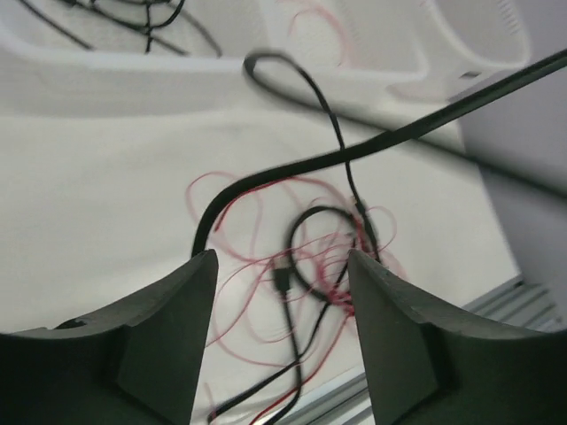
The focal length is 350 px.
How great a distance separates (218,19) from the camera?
0.46 meters

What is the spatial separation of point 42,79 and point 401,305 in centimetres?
42.2

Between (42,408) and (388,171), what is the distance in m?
0.57

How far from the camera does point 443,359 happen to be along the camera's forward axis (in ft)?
0.20

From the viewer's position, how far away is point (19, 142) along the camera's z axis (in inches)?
13.18

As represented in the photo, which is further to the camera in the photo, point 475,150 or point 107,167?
point 475,150

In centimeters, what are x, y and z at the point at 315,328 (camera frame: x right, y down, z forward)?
(3.7, 13.6, 42.6)

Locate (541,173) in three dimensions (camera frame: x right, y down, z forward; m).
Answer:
(0.498, -0.087, 0.668)

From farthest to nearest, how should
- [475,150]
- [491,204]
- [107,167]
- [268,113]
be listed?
1. [475,150]
2. [491,204]
3. [268,113]
4. [107,167]

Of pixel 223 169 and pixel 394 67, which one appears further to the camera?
pixel 394 67

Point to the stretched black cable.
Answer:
[390,136]

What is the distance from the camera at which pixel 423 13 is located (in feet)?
1.67

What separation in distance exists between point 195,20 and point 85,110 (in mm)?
200

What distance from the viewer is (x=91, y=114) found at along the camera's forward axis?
37.5 cm

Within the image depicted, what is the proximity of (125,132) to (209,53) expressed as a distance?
0.16 meters

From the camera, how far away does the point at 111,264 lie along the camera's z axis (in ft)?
1.13

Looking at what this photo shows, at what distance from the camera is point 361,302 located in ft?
0.42

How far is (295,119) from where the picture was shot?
1.674 ft
